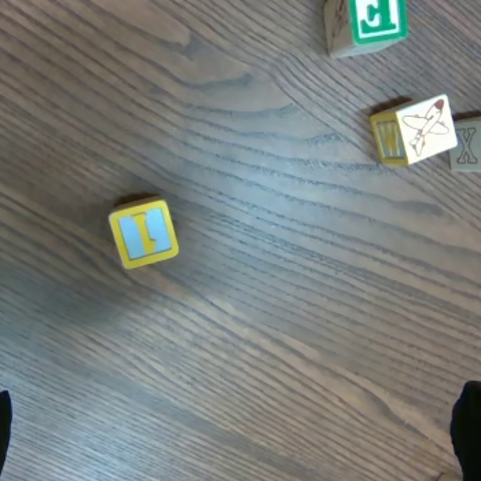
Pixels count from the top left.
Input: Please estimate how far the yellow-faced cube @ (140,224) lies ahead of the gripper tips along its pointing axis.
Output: Roughly 5.3 inches ahead of the tips.
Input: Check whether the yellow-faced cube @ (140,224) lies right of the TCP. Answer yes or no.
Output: No.
